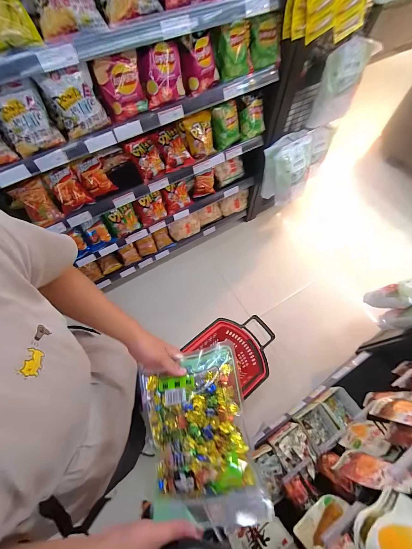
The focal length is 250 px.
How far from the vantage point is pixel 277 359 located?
163.7 centimetres

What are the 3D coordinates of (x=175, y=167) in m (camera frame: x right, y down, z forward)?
(-0.147, -0.520, 1.205)

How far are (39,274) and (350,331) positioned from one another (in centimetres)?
182.3

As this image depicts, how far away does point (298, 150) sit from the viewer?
1411 mm

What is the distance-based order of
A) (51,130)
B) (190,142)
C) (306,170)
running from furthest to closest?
(306,170) > (190,142) > (51,130)

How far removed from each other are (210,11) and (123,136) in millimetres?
528

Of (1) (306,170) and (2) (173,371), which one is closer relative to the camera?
(2) (173,371)

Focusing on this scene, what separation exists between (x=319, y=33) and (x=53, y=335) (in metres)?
1.429

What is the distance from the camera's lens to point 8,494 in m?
0.249

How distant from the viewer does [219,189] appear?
5.034 ft

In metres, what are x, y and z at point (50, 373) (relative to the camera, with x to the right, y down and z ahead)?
(-0.185, 0.118, 0.293)

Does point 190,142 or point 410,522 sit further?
point 190,142

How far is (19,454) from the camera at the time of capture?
0.253m

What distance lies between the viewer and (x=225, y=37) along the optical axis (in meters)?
0.948

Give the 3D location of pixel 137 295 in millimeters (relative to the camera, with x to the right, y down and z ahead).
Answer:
(-486, 149, 1748)

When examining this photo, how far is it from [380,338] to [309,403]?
0.605 meters

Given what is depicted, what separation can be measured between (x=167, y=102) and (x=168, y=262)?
1035 mm

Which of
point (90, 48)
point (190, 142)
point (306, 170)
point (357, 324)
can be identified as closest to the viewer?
point (90, 48)

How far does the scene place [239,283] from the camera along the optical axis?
6.197 feet

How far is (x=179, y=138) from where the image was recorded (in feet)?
3.903

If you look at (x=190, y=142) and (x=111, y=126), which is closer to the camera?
(x=111, y=126)

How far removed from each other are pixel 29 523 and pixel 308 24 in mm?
1608

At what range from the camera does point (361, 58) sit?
117.6 centimetres
